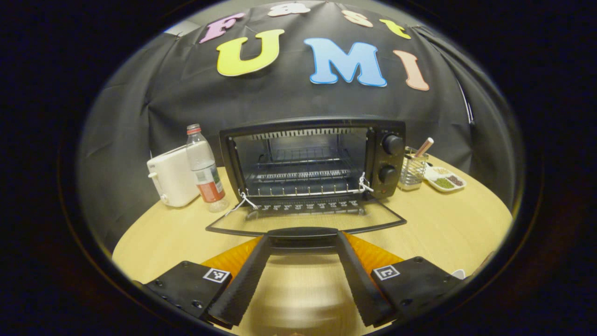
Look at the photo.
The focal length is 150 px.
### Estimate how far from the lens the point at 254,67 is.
That's 0.446 m.

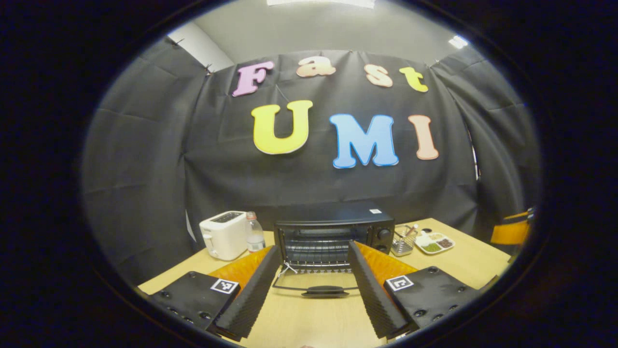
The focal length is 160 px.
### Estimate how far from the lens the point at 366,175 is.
That's 0.722 m.

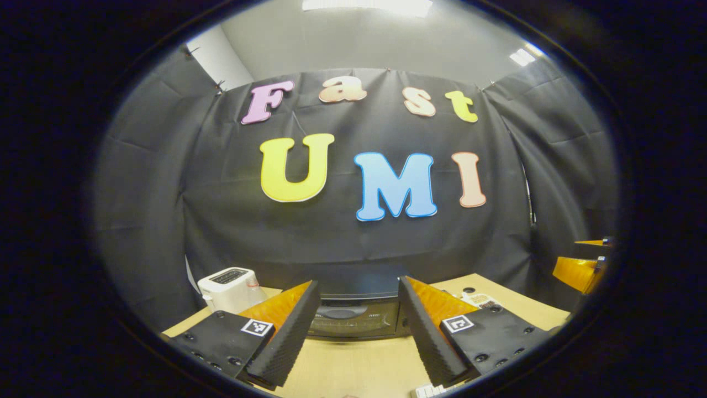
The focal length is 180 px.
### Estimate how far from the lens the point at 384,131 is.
That's 0.764 m.

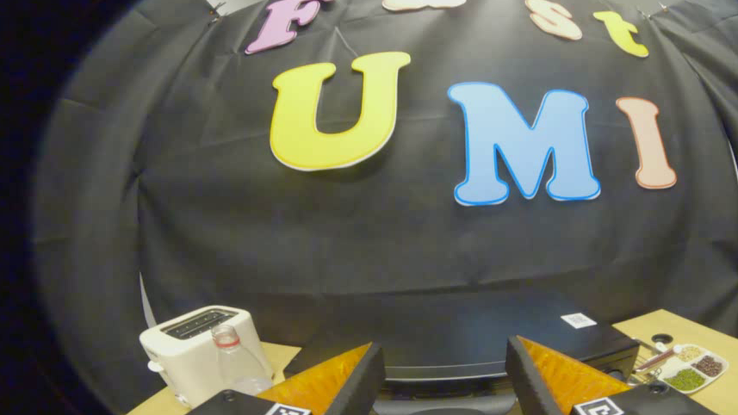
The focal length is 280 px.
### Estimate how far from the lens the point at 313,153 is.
That's 0.567 m.

